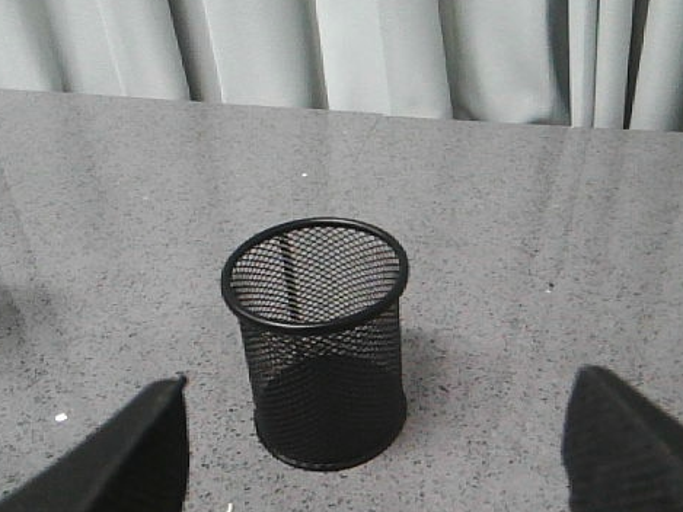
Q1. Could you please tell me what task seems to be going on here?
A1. The gripper seems to be positioned to pick up the black mesh cup.

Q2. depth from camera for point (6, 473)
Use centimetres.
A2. 37.6 centimetres

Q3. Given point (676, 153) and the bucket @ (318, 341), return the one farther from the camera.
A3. Point (676, 153)

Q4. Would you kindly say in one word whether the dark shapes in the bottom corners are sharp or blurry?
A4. Blurry

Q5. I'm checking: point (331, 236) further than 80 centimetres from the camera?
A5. No

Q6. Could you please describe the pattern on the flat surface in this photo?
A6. The surface is grey with fine dark and light speckles all over it.

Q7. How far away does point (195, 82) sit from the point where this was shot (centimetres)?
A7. 76.8 centimetres

